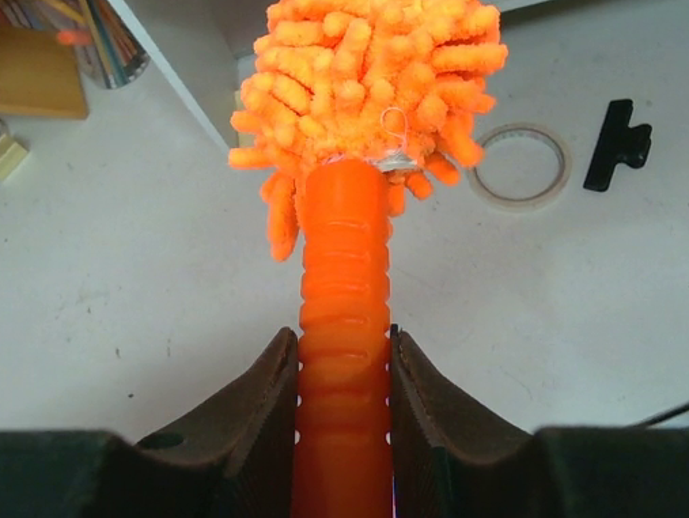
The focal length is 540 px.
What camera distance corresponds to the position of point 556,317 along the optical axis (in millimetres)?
442

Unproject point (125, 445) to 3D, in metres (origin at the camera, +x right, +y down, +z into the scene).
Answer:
(-0.016, 0.013, 0.038)

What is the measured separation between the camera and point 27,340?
1.819 feet

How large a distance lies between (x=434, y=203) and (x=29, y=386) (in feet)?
1.453

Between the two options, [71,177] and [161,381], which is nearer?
[161,381]

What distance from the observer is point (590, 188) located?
47.7 centimetres

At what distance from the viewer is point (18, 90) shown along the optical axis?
0.631m

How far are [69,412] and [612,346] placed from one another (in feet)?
1.624

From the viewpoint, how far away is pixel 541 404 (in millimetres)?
418

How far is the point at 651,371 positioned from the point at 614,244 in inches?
4.38

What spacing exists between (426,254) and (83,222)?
38.6 cm

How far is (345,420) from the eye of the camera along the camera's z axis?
122mm

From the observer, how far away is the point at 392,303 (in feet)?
1.577

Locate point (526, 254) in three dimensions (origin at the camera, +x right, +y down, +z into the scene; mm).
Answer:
(161, -3, 470)

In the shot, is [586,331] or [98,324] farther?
[98,324]

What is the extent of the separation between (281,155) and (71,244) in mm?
519

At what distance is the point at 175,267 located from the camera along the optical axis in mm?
549

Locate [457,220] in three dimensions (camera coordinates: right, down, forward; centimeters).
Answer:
(10.5, -3.5, 49.8)

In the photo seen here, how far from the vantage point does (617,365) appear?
416 millimetres

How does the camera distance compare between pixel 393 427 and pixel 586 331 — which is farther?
pixel 586 331

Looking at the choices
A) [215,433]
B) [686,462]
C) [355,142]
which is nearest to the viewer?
[686,462]

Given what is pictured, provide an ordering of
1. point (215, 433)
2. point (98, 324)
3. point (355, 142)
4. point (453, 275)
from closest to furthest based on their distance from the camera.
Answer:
point (215, 433) < point (355, 142) < point (453, 275) < point (98, 324)

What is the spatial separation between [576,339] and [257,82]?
1.204 ft
